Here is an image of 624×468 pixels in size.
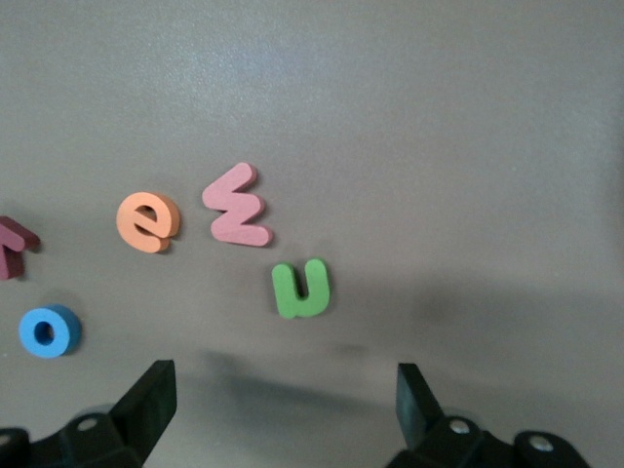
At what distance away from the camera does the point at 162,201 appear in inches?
6.40

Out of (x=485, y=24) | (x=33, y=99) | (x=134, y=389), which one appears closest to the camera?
(x=134, y=389)

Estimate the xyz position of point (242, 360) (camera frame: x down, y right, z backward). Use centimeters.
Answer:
(5.8, -3.4, -17.6)

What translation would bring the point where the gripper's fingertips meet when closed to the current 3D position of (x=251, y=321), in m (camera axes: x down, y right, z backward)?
(-0.020, -0.018, -0.010)

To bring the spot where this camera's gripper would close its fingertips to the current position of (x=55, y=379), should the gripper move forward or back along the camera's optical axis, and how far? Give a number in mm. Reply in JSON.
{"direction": "forward", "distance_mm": 23}

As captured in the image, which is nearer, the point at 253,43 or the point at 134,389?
the point at 134,389

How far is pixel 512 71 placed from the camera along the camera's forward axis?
0.496 feet

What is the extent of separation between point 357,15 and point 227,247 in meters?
0.113

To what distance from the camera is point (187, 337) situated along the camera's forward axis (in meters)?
0.177

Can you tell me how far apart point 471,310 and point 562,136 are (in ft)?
0.264

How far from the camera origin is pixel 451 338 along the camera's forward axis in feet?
0.544

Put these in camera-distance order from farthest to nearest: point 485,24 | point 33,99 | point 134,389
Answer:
point 33,99 > point 485,24 > point 134,389

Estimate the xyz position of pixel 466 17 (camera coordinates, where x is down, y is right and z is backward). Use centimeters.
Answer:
(-8.8, 6.1, -15.0)

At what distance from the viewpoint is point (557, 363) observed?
6.41 inches

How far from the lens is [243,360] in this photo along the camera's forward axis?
0.176 m

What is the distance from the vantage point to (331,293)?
6.64 inches

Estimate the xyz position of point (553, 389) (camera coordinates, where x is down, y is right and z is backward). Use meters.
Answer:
(0.068, 0.105, -0.164)

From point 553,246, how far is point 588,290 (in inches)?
0.95

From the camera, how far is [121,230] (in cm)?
16.5

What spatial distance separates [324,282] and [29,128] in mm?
153

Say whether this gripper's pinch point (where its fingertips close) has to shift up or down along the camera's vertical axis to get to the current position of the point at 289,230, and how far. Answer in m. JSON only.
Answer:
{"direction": "up", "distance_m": 0.062}

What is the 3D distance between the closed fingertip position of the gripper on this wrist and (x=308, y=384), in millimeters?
17

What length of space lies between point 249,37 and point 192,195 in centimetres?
7.2

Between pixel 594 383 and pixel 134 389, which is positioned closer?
pixel 134 389

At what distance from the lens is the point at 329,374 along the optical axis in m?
0.173

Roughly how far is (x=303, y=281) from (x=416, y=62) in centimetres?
10.4

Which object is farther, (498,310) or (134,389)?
(498,310)
